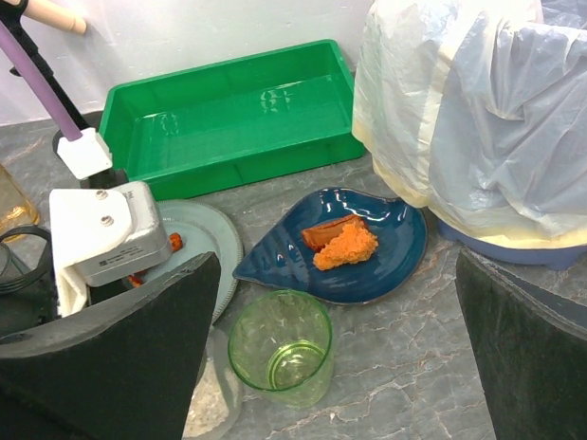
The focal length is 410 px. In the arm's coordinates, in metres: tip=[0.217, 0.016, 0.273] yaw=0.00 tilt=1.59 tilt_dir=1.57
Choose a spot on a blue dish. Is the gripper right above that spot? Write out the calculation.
Blue dish: pixel (278, 266)
Spot straight below the gripper: (374, 431)
Gap right in the image ≈ -0.095 m
Gap up in the image ≈ 0.164 m
Image right, in the arm's axes = (cos(yaw), sin(yaw)) = (cos(0.00), sin(0.00)) = (1.000, 0.000)
Image up, in the arm's axes = (-sin(yaw), cos(yaw)) = (0.000, 1.000)
Move = gap right × image right + gap up × image up = -0.095 × (1.000, 0.000) + 0.164 × (0.000, 1.000) = (-0.095, 0.164) m
Goal = tip + move = (0.217, 0.016) + (-0.095, 0.164) = (0.122, 0.180) m
Distance to move = √((-0.095)² + 0.164²) = 0.190 m
Lined up (within 0.02 m)? 0.190 ≥ 0.02, so no
